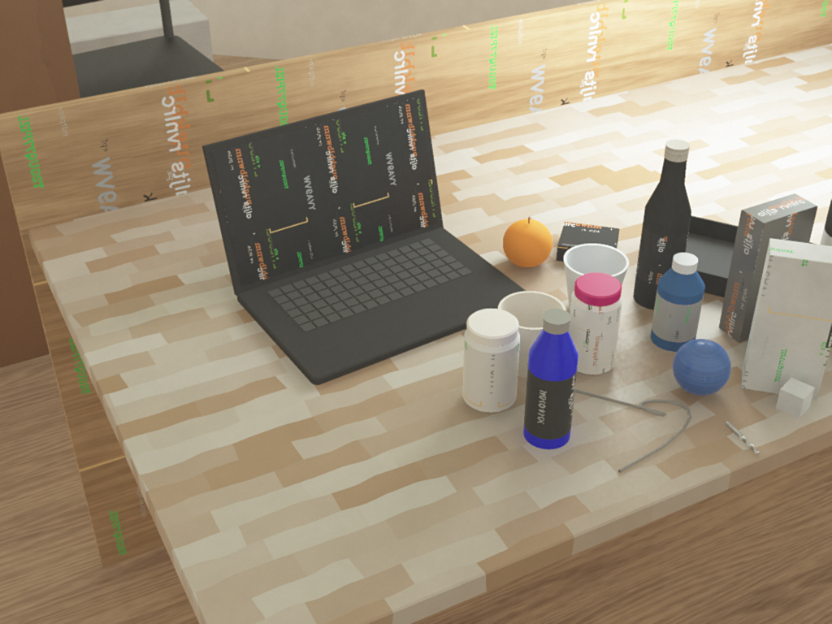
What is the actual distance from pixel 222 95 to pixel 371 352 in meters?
0.556

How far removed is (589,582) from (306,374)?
3.061ft

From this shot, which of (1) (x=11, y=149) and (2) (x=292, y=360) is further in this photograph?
(1) (x=11, y=149)

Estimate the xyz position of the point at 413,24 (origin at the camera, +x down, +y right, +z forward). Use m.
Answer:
(-1.061, -0.011, 3.982)

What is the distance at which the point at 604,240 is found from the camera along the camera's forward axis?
1.552m

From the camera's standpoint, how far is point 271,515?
1.140 metres

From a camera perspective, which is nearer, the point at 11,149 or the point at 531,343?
the point at 531,343

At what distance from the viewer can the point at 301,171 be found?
1.470m

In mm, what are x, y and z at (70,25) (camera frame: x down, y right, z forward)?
(-938, -1132, 3528)

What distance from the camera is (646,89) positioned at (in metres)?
2.066

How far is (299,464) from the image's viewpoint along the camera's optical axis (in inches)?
47.46

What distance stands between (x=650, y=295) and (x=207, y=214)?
0.689m

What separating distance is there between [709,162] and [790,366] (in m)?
0.622

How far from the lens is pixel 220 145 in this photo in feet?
4.596

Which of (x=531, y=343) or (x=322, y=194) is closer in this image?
(x=531, y=343)

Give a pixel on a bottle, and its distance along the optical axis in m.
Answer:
[664, 223], 1.378 m

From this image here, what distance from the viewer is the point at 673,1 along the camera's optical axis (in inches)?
78.87

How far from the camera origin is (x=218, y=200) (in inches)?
55.86
